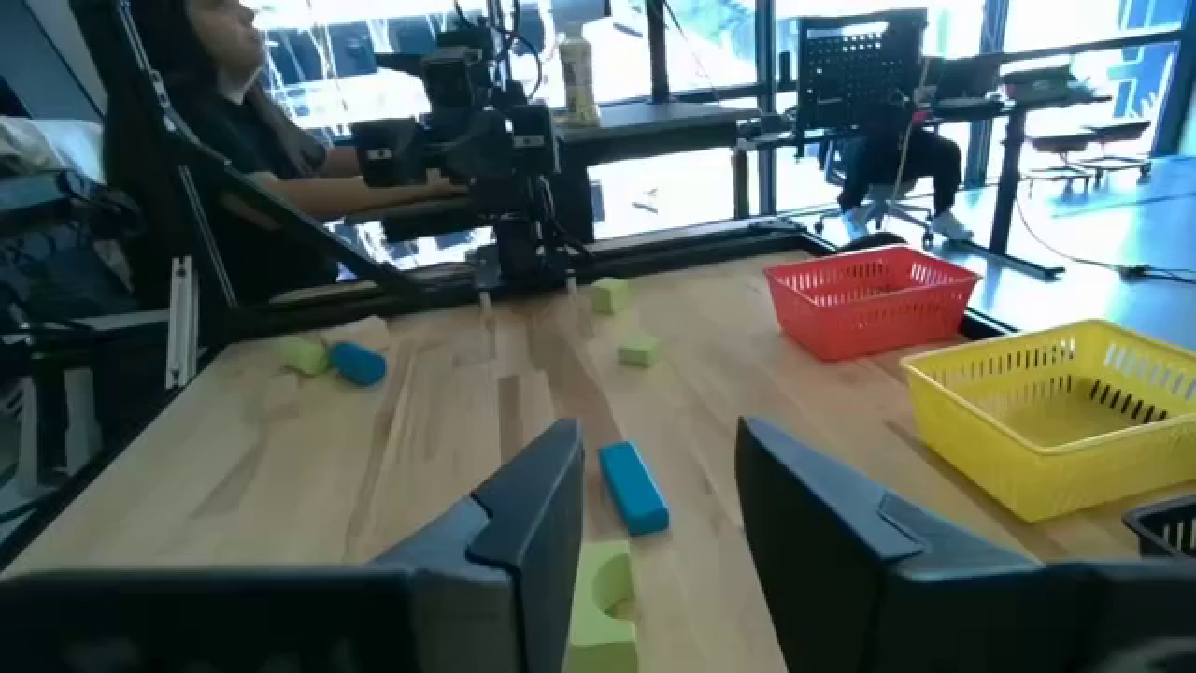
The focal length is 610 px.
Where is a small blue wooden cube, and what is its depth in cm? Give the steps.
Location: (641, 505)
Edges: (613, 498), (653, 478)
Size in pixels = √((653 − 613)² + (498 − 478)²) = 45 px
True size ≈ 2.7 cm
Distance = focal length × true size ÷ size in pixels = 610 × 2.7 ÷ 45 = 36.6 cm
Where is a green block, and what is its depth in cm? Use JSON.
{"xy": [608, 561], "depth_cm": 29.3}
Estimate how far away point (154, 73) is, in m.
0.597
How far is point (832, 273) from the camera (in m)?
0.588
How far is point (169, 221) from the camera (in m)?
0.638
